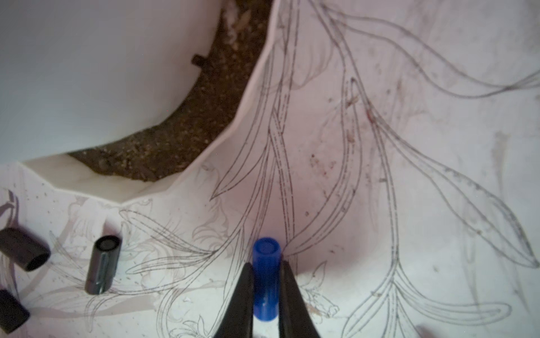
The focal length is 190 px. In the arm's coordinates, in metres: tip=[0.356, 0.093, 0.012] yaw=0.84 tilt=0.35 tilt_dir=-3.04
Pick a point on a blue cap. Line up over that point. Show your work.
Blue cap: at (265, 281)
Spot straight below the gripper: (262, 273)
Offset right in the image ≈ 0.002 m
Offset up in the image ≈ 0.002 m
Image right, in the arm's axes = (cos(yaw), sin(yaw)) = (cos(0.84), sin(0.84)) = (0.667, 0.745)
Image up, in the arm's axes = (-sin(yaw), cos(yaw)) = (-0.745, 0.667)
Move = offset right × image right + offset up × image up = 0.002 × (0.667, 0.745) + 0.002 × (-0.745, 0.667) = (0.000, 0.003) m
Target = tip + move = (0.356, 0.093) + (0.000, 0.003) = (0.356, 0.096) m
Length of the move = √(0.000² + 0.003²) = 0.003 m
Lined up before moving (within 0.02 m)? 0.003 < 0.02, so yes
